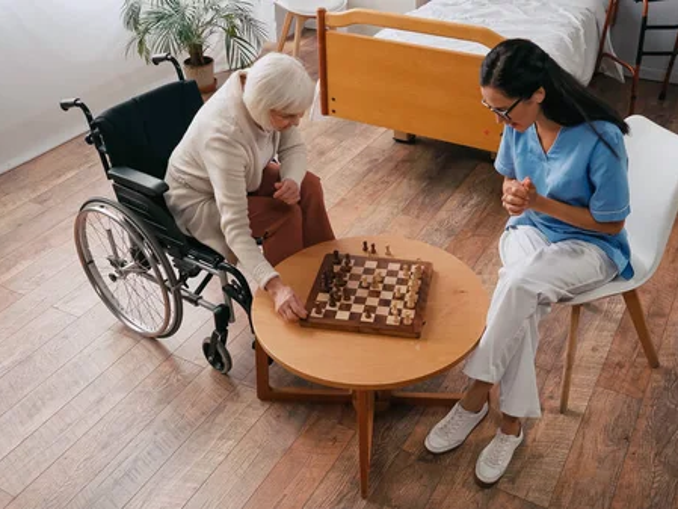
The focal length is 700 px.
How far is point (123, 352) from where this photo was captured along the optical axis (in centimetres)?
226

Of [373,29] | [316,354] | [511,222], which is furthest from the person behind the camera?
[373,29]

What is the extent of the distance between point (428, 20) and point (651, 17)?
1.90 meters

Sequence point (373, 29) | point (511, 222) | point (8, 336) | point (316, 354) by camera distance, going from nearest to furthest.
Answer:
point (316, 354) → point (511, 222) → point (8, 336) → point (373, 29)

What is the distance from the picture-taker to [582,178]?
5.41 ft

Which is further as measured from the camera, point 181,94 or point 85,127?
point 85,127

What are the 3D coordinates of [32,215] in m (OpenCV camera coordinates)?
(-1.29, -0.17, 2.98)

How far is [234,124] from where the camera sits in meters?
1.80

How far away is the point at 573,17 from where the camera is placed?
11.0 feet

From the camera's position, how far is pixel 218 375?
7.09 ft

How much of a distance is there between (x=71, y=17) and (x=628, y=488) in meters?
3.28

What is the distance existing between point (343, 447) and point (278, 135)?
0.91 m

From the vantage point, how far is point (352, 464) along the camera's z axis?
187 centimetres

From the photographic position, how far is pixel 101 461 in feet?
6.27

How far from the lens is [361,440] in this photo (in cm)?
172

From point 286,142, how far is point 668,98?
2652 mm

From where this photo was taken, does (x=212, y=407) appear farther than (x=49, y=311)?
No

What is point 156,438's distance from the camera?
1.97 m

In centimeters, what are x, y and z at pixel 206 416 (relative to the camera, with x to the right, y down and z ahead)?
(-38, 47, 203)

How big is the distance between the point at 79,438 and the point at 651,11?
11.7 ft

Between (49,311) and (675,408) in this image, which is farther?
(49,311)

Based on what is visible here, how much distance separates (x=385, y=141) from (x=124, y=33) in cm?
159

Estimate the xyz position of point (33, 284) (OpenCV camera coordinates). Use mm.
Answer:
(-1107, 110, 2571)
